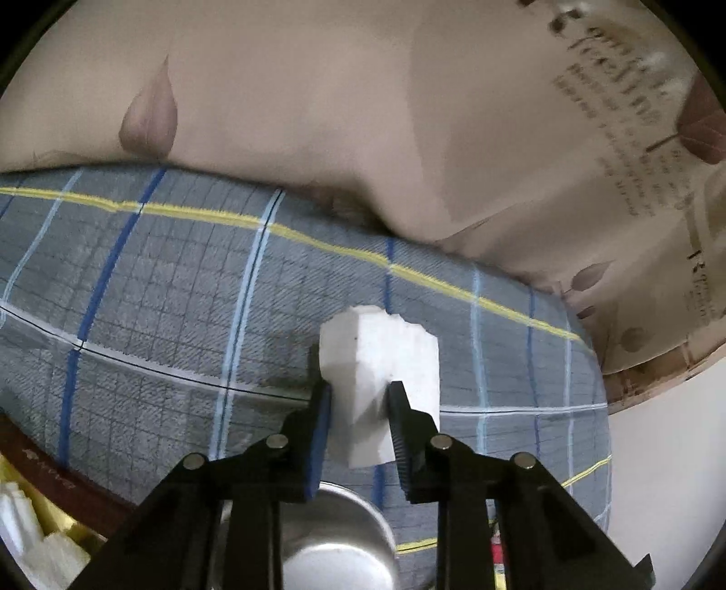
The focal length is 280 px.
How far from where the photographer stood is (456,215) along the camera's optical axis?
21.0 centimetres

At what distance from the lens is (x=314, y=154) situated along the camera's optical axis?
6.57 inches

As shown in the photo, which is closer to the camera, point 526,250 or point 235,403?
point 235,403

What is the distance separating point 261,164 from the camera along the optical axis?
171mm

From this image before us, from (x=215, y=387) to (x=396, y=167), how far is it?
18.2 centimetres

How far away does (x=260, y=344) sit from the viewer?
0.517 feet

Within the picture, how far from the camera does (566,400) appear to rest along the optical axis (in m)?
0.270

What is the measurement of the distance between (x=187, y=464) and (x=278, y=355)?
0.101m

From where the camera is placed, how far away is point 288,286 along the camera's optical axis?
0.584ft

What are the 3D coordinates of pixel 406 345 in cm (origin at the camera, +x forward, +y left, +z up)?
(13.3, -2.4, -1.5)

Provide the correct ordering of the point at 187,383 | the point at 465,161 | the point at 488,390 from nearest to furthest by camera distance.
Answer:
the point at 187,383, the point at 465,161, the point at 488,390

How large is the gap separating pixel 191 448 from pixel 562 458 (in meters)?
0.371

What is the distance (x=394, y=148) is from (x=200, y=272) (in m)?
0.150

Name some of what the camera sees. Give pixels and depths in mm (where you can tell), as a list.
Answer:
- steel bowl (336, 558)
- sponge (381, 363): 124 mm

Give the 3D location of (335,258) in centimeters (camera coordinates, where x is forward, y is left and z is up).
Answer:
(20.0, 1.6, 4.0)

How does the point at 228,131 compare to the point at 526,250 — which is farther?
the point at 526,250

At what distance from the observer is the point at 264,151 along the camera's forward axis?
16.2 centimetres

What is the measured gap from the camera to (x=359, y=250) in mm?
212
